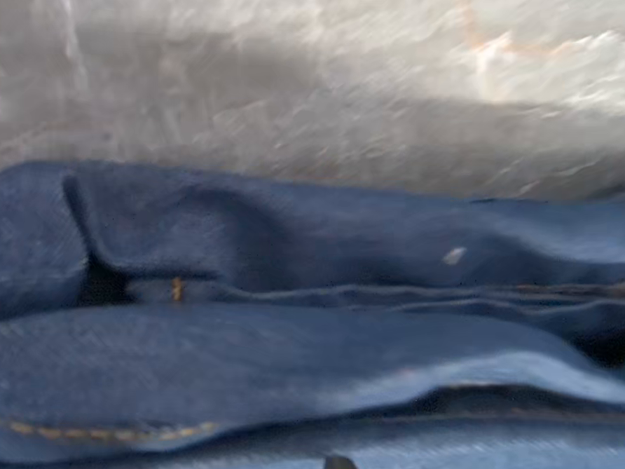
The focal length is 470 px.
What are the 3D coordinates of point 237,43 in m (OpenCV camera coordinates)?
(-0.019, -0.044, 0.115)

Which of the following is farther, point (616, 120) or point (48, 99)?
point (616, 120)

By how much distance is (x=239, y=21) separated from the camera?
113 mm

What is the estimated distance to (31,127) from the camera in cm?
10.0

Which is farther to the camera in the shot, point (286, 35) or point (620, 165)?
point (620, 165)

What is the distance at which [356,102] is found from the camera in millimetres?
139

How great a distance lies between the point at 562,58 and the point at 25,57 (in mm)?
161

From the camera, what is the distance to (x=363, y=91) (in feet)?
0.45

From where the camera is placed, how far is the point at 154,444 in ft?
0.29

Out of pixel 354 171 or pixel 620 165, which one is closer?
pixel 354 171

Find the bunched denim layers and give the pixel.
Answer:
(354, 345)

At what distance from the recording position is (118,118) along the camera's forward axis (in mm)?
109

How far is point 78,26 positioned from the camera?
9.7 centimetres

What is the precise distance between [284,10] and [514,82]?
84 mm

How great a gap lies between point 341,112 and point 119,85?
0.06 metres

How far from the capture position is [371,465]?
121 mm

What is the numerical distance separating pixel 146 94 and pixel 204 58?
0.02 m

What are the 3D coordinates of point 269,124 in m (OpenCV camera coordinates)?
(-0.013, -0.028, 0.128)
